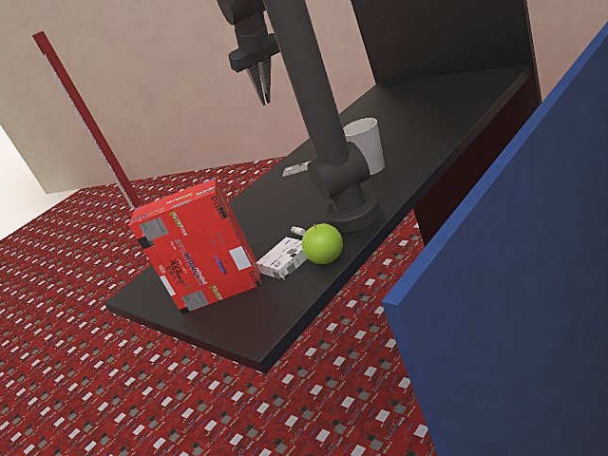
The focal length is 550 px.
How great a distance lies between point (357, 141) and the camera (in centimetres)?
125.5

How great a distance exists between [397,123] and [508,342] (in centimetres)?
88.7

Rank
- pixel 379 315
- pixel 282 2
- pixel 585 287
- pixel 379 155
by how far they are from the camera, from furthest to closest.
pixel 379 315 > pixel 379 155 > pixel 585 287 > pixel 282 2

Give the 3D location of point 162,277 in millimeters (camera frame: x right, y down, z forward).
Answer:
(-265, 94, 1039)

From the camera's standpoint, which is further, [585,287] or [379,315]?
[379,315]

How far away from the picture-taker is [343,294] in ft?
8.160

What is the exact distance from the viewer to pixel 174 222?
0.990m

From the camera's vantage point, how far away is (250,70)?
49.17 inches

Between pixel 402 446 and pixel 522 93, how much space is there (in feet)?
3.695

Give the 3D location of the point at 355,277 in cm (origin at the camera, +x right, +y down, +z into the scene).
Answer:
(24.0, 23.1, 255.7)

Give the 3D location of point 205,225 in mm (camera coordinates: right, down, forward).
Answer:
(-178, -4, 999)

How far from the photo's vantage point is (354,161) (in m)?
1.067

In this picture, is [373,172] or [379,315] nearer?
[373,172]

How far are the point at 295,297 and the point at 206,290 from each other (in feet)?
0.608

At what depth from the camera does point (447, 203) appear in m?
2.018

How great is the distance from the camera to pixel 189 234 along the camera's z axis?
1.003 meters

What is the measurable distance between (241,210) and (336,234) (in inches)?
17.09

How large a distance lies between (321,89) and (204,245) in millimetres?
352

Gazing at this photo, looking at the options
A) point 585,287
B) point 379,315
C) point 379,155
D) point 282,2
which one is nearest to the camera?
point 282,2

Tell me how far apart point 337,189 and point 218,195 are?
0.762 ft

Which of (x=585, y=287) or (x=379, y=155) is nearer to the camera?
(x=585, y=287)

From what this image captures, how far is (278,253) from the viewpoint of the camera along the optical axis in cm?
109.7

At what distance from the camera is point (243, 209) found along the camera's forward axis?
4.588 ft
